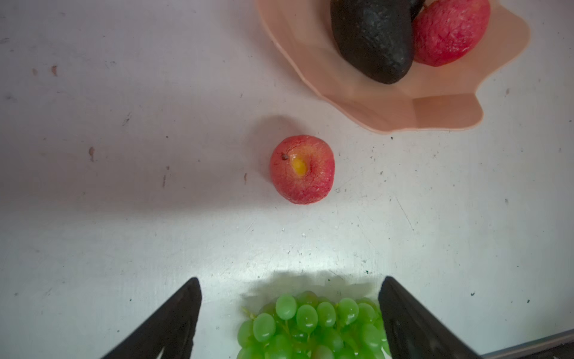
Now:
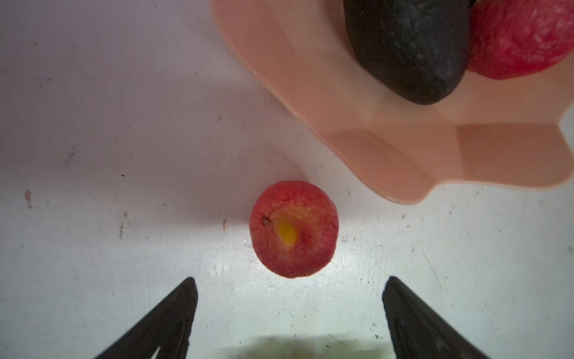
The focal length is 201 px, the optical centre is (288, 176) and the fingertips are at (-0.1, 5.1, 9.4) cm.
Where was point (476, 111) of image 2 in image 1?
[424, 89]
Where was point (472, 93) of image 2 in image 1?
[420, 78]
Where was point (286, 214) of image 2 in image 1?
[299, 151]
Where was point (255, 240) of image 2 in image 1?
[276, 173]
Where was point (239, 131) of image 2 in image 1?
[256, 105]
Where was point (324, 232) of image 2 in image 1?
[325, 163]
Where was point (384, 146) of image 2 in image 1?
[363, 108]
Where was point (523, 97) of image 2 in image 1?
[453, 78]
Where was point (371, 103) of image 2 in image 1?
[352, 83]
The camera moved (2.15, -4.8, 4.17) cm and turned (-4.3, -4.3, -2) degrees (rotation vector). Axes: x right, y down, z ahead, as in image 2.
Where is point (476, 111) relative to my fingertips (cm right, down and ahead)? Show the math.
In image 1: (424, 89)
Lens distortion: small, but non-square pixels can throw off triangulation
Depth by eye ≈ 14.6 cm
Right of the camera ≈ 13.7 cm
Down from the camera ≈ -4.4 cm
Offset = (right, down, depth) - fingertips = (13.7, -4.4, 14.6) - (-0.1, 5.1, 9.4) = (13.8, -9.5, 5.2) cm
Would closing now pinch that exact spot? no
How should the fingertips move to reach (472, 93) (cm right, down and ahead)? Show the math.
In image 1: (420, 78)
Lens distortion: small, but non-square pixels can throw off triangulation
Depth by eye ≈ 15.1 cm
Right of the camera ≈ 13.9 cm
Down from the camera ≈ -5.8 cm
Offset = (right, down, depth) - fingertips = (13.9, -5.8, 15.1) - (-0.1, 5.1, 9.4) = (14.0, -10.9, 5.7) cm
Would closing now pinch that exact spot? no
